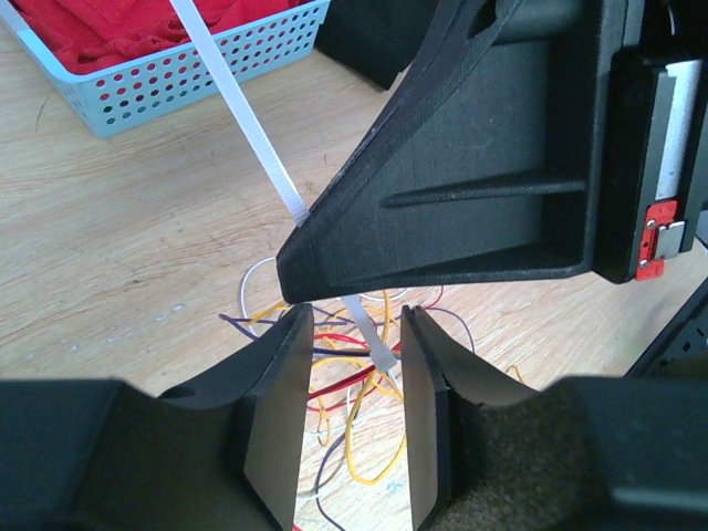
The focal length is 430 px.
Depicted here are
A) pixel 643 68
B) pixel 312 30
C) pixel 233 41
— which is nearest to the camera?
pixel 643 68

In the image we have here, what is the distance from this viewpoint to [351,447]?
35.3 cm

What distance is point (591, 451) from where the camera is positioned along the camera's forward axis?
33 millimetres

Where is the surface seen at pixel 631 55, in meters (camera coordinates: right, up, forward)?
(0.058, 0.044, 0.089)

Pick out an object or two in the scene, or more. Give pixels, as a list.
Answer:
- zip tie (249, 133)

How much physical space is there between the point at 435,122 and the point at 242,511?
0.090 m

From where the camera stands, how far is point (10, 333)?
31.9 cm

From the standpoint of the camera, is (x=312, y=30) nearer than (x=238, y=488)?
No

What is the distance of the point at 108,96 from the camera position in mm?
367

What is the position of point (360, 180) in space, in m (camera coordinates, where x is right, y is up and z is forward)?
(0.001, 0.021, 0.105)

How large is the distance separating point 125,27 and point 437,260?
457 millimetres

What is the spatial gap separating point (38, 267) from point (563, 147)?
1.274 ft

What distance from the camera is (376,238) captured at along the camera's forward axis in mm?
112

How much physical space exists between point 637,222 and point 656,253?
10 mm

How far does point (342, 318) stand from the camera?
0.400 meters

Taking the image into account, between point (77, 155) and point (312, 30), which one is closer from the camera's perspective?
point (77, 155)

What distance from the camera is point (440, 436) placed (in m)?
0.073

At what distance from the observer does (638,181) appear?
94 mm
